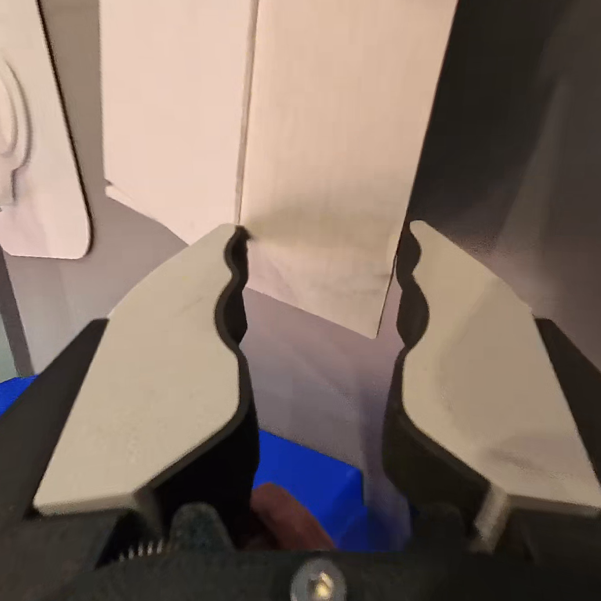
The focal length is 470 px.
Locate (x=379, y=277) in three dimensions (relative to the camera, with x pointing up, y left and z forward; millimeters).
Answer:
(7, -22, 128)

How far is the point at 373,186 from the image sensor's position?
0.386ft

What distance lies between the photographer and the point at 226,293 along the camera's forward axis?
3.90 inches

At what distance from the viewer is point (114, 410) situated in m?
0.076

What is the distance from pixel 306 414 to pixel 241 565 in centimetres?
20.9

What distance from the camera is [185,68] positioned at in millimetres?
141

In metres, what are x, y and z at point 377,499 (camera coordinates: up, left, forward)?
(-0.101, -0.041, 0.247)

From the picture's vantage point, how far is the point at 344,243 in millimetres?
128

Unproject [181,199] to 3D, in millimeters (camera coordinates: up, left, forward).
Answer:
(36, 41, 161)

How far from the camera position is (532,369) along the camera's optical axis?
7.9 centimetres

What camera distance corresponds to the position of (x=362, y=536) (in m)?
0.218

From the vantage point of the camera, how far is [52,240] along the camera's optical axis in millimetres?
374

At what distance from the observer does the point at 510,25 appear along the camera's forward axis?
141 mm
